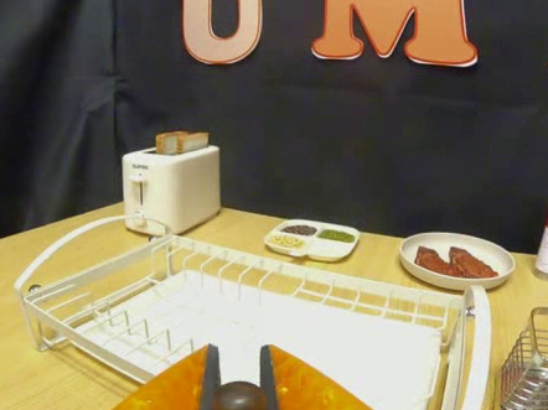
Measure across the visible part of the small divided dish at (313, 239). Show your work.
Physical size ≈ 14.8 cm
Edges: (267, 234), (356, 246)
Size in pixels = √((356 - 267)² + (246 - 234)²) = 90 px
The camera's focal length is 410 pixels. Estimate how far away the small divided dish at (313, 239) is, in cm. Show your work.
Depth = focal length · physical size / size in pixels = 410 · 14.8 / 90 = 67.4 cm
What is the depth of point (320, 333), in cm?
38.8
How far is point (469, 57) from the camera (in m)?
0.628
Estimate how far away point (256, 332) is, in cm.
39.7
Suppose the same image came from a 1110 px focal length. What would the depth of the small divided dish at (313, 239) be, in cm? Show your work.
Depth = focal length · physical size / size in pixels = 1110 · 14.8 / 90 = 182.5 cm
